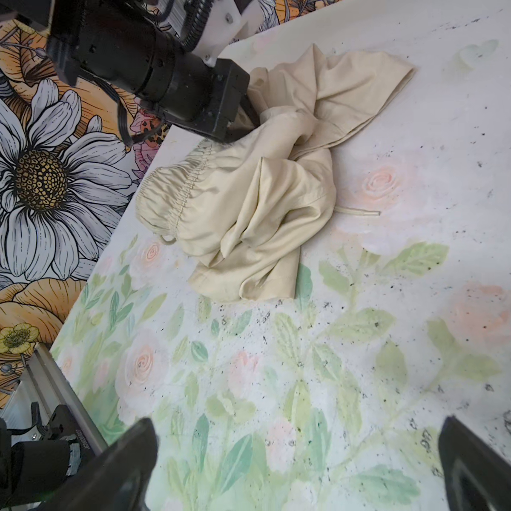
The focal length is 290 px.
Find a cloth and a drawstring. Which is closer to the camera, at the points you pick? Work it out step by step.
Cloth: pixel (258, 199), depth ≈ 26.3 cm
Drawstring: pixel (358, 213), depth ≈ 29.5 cm
Comparison: 26.3 < 29.5
Closer to the camera: cloth
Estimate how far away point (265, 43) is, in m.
0.550
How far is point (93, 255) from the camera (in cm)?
62.1
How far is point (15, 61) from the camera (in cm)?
48.1
